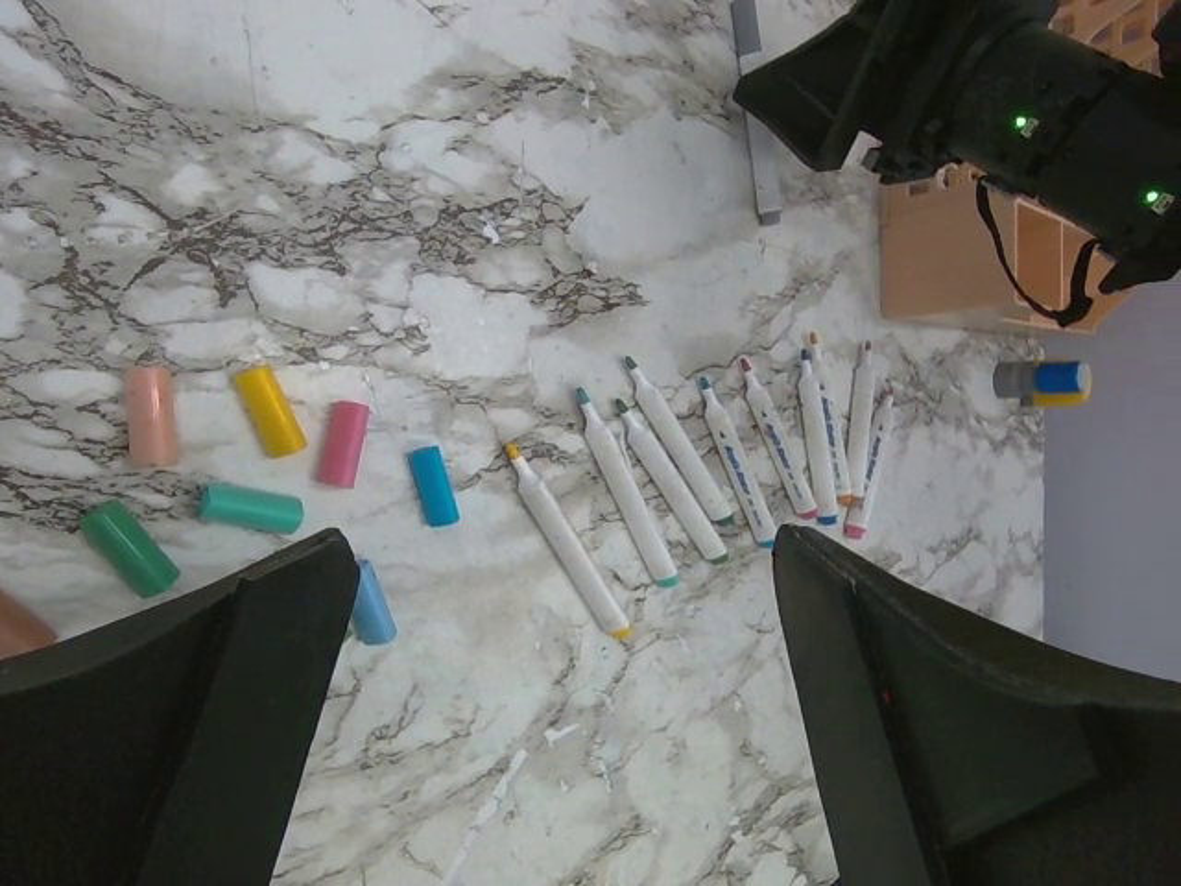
- Let me know the length of the green pen cap at [113, 530]. [cm] Answer in JSON.
- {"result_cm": 3.1}
- Need depth of the blue cap at [440, 512] from the camera. [cm] Answer in JSON.
- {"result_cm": 28.0}
- What is the true 3D distance from the white pen at [539, 499] to the blue cap at [440, 512] in cm? Answer in JSON.
- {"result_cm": 4.7}
- Does the green pen cap at [113, 530] or the white pen at [539, 499] sit farther from the camera? Answer in JSON.
- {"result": "white pen"}
